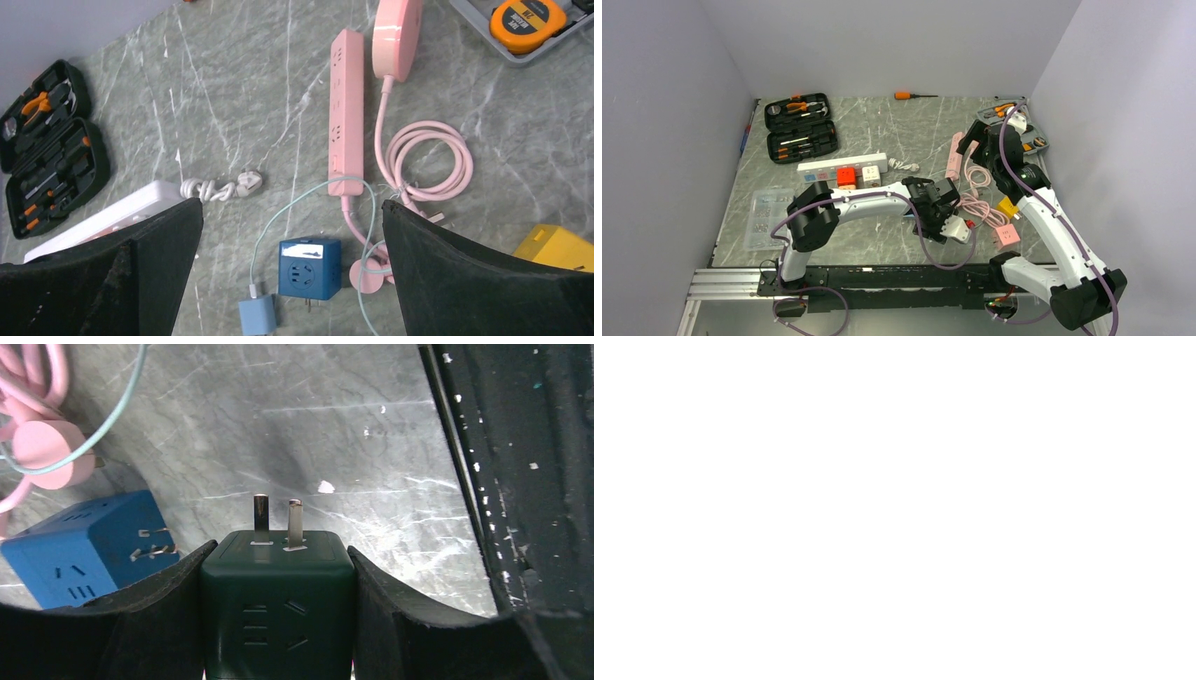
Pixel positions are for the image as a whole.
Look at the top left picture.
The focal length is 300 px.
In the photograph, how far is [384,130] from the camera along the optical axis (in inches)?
14.91

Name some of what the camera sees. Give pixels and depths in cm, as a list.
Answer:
- light blue charger (256, 317): 37.8 cm
- pink power strip (346, 105): 35.1 cm

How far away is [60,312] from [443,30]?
42.5 centimetres

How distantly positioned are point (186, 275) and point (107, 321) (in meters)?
0.053

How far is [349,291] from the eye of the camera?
0.367 m

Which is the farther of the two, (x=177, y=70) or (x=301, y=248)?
(x=177, y=70)

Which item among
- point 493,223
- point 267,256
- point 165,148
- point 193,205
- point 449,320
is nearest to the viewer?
point 449,320

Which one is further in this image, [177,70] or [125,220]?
[177,70]

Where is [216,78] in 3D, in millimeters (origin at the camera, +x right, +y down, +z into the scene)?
(-138, -142, 490)

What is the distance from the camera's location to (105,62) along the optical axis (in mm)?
604

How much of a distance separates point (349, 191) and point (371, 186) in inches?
1.80

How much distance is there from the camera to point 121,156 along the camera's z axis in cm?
54.9

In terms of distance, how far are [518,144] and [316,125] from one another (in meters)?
0.234

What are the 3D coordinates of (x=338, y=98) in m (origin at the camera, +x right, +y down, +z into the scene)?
(0.043, -0.081, 0.364)

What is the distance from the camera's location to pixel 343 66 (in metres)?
0.361

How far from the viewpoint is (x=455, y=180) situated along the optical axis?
1.065 feet

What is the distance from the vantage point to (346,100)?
1.153 ft

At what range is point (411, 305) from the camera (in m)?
0.108
